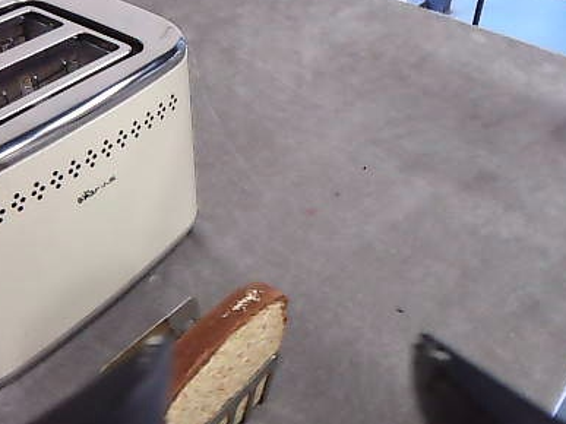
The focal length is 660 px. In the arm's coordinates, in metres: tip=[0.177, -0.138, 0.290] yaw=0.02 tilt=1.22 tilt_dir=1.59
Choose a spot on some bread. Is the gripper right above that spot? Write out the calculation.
Bread: pixel (221, 354)
Going straight down, the gripper lands: below the image
Gap right in the image ≈ -0.032 m
Gap up in the image ≈ 0.117 m
Image right, in the arm's axes = (cos(yaw), sin(yaw)) = (cos(0.02), sin(0.02)) = (1.000, 0.020)
Image up, in the arm's axes = (-sin(yaw), cos(yaw)) = (-0.020, 1.000)
Move = gap right * image right + gap up * image up = -0.032 * (1.000, 0.020) + 0.117 * (-0.020, 1.000) = (-0.034, 0.116) m
Target = tip + move = (0.177, -0.138) + (-0.034, 0.116) = (0.143, -0.022) m
Length of the move = sqrt((-0.034)^2 + 0.116^2) = 0.121 m
Lined up (within 0.02 m)? 0.121 >= 0.02, so no
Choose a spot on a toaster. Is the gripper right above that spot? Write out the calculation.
Toaster: pixel (8, 149)
Going straight down, the gripper lands: below the image
Gap right in the image ≈ -0.151 m
Gap up in the image ≈ 0.213 m
Image right, in the arm's axes = (cos(yaw), sin(yaw)) = (cos(0.02), sin(0.02)) = (1.000, 0.020)
Image up, in the arm's axes = (-sin(yaw), cos(yaw)) = (-0.020, 1.000)
Move = gap right * image right + gap up * image up = -0.151 * (1.000, 0.020) + 0.213 * (-0.020, 1.000) = (-0.155, 0.210) m
Target = tip + move = (0.177, -0.138) + (-0.155, 0.210) = (0.022, 0.072) m
Length of the move = sqrt((-0.155)^2 + 0.210^2) = 0.261 m
Lined up (within 0.02 m)? 0.261 >= 0.02, so no
